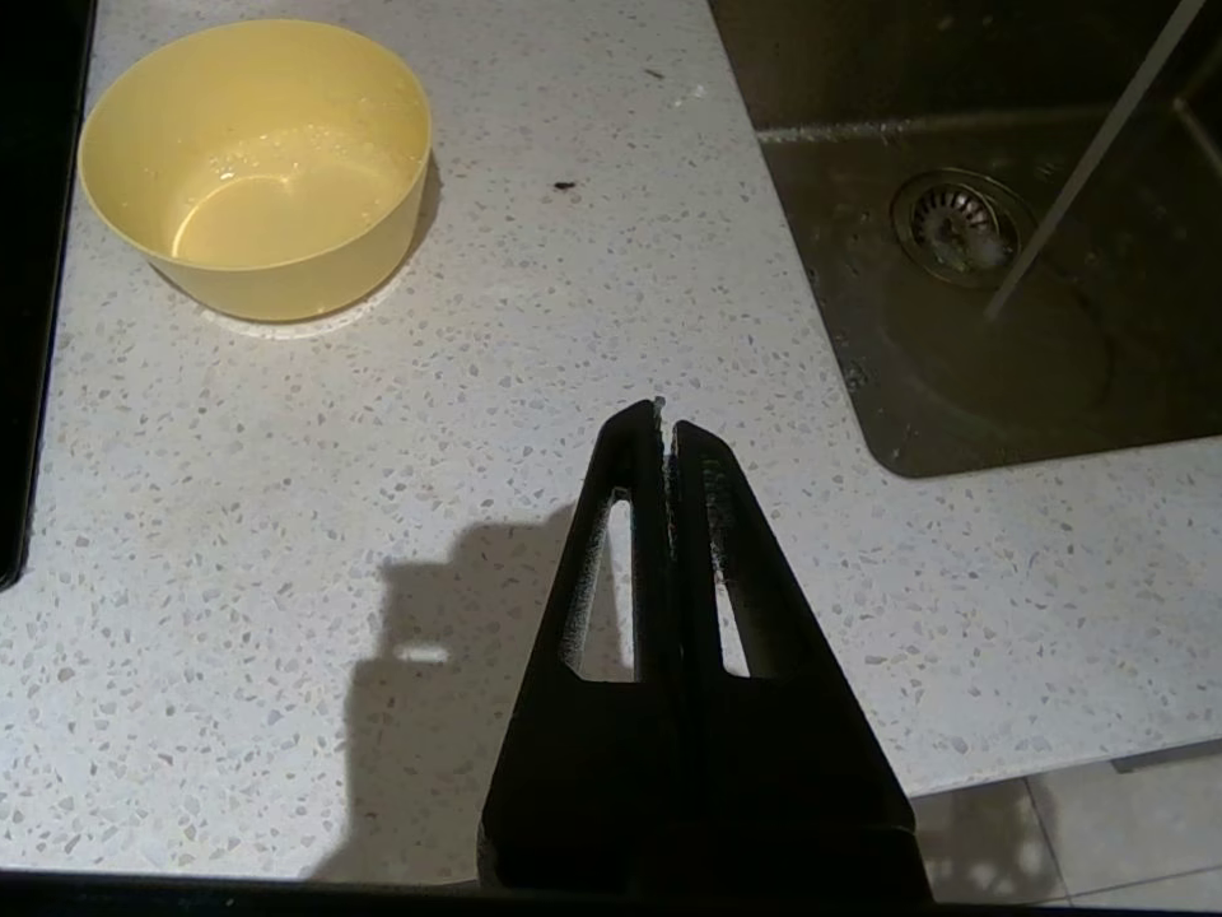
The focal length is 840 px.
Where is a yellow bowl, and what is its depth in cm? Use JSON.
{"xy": [257, 166], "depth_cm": 34.8}
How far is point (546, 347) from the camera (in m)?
0.320
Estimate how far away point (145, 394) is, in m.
0.303
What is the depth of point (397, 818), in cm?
24.6
